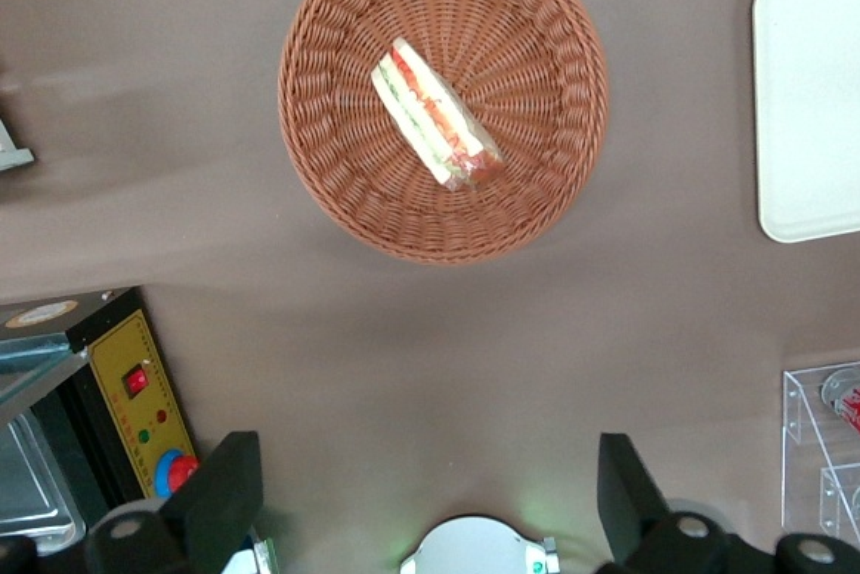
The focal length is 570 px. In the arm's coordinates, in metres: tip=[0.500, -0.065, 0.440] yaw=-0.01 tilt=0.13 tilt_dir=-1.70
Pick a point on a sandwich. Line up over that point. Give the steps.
Sandwich: pixel (436, 119)
Spot straight below the gripper: (468, 187)
Error right in the picture ~ -0.023 m
Error up in the picture ~ 0.072 m
Picture right, in the arm's axes = (cos(yaw), sin(yaw)) = (cos(-0.01), sin(-0.01)) = (1.000, -0.010)
Picture up, in the arm's axes = (-sin(yaw), cos(yaw)) = (0.010, 1.000)
Move = error right * picture right + error up * picture up = -0.023 * (1.000, -0.010) + 0.072 * (0.010, 1.000) = (-0.022, 0.072) m
New position = tip + move = (0.500, -0.065) + (-0.022, 0.072) = (0.478, 0.007) m
Length of the move = sqrt((-0.022)**2 + 0.072**2) = 0.075 m
Lined up already (within 0.02 m)? 0.075 >= 0.02, so no
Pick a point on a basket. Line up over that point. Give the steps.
Basket: pixel (342, 176)
Spot straight below the gripper: (468, 187)
Error right in the picture ~ -0.121 m
Error up in the picture ~ 0.015 m
Picture right, in the arm's axes = (cos(yaw), sin(yaw)) = (cos(-0.01), sin(-0.01)) = (1.000, -0.010)
Picture up, in the arm's axes = (-sin(yaw), cos(yaw)) = (0.010, 1.000)
Move = error right * picture right + error up * picture up = -0.121 * (1.000, -0.010) + 0.015 * (0.010, 1.000) = (-0.121, 0.016) m
New position = tip + move = (0.500, -0.065) + (-0.121, 0.016) = (0.379, -0.049) m
Length of the move = sqrt((-0.121)**2 + 0.016**2) = 0.122 m
Lined up already (within 0.02 m)? 0.122 >= 0.02, so no
